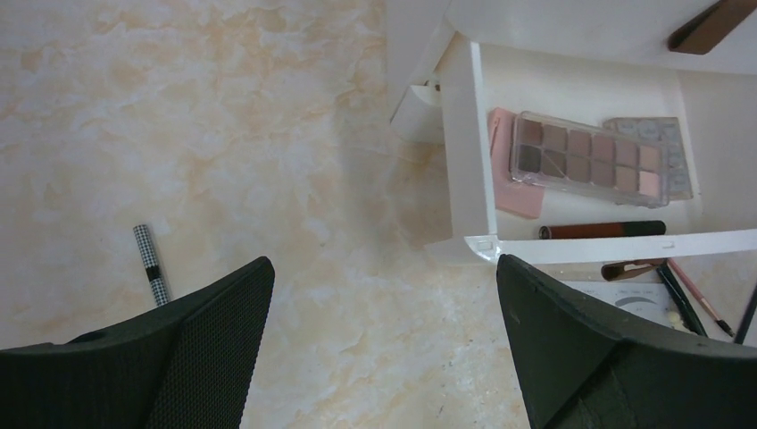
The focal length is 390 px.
Taken left-right from the claw, the open white drawer @ (464,170) is located 5 cm to the right.
Taken left-right from the claw, the checked pencil @ (152,264) is located 18 cm to the left.
The open white drawer @ (464,170) has a depth from the camera of 25 cm.
I need to move sideways to line up with the eyeshadow palette @ (585,152), and the move is 15 cm to the right.
The fingertips would draw level with the eyeshadow palette @ (585,152) after a forward move of 14 cm.
Along where the gripper points, the separation between its tips and the checked pencil @ (152,264) is 8 cm.
